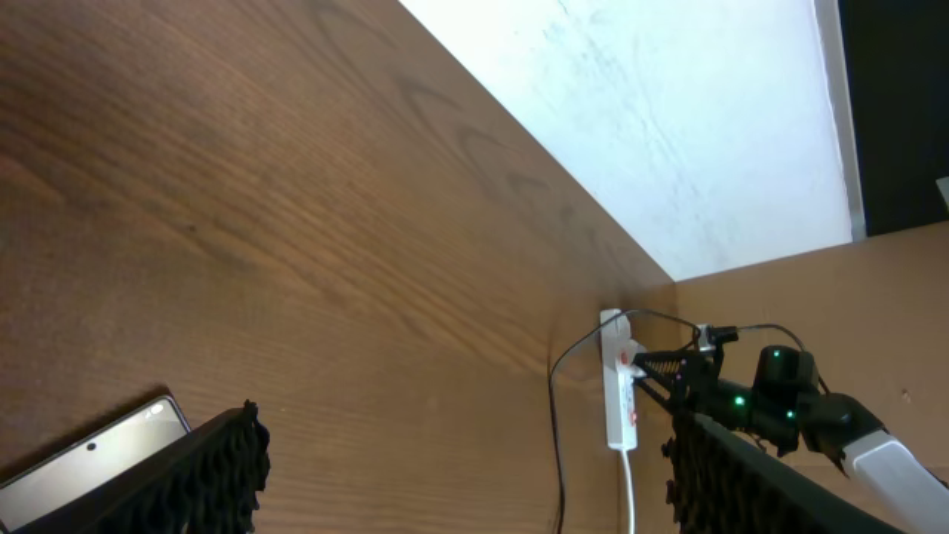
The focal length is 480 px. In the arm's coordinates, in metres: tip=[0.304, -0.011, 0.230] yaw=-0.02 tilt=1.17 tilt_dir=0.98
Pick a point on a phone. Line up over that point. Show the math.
Phone: at (45, 488)
Where the gripper would land: (82, 460)
Gap right in the image ≈ -0.010 m
Gap up in the image ≈ -0.012 m
Image right, in the arm's axes = (cos(yaw), sin(yaw)) = (cos(-0.02), sin(-0.02)) = (1.000, -0.020)
Image up, in the arm's axes = (-sin(yaw), cos(yaw)) = (0.020, 1.000)
Move = gap right × image right + gap up × image up = -0.010 × (1.000, -0.020) + (-0.012) × (0.020, 1.000) = (-0.010, -0.012) m
New position = tip + move = (0.304, -0.011) + (-0.010, -0.012) = (0.294, -0.023) m
Distance to move = √((-0.010)² + (-0.012)²) = 0.016 m
Lined up to begin with (within 0.02 m)? 0.016 < 0.02, so yes
